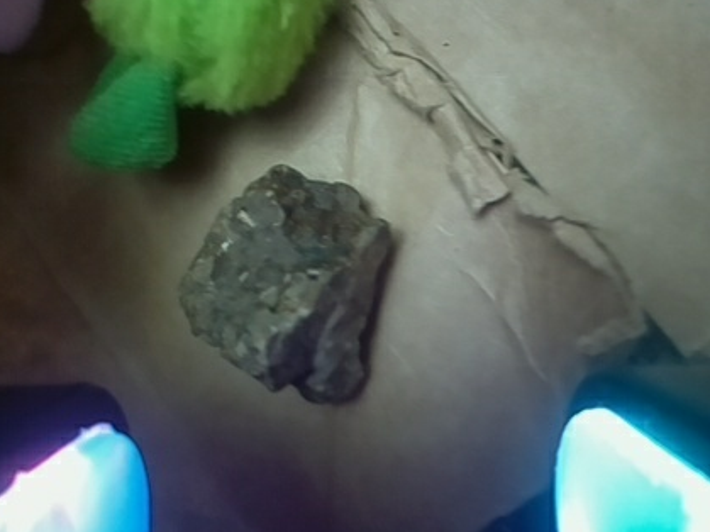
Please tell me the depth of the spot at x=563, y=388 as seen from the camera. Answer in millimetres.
111 mm
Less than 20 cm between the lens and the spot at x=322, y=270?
Yes
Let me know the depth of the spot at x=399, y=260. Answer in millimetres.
117 mm
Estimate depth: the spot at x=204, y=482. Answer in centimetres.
12.5 cm
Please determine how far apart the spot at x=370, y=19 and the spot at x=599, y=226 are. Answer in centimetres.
6.4 cm
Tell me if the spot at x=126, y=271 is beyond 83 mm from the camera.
Yes
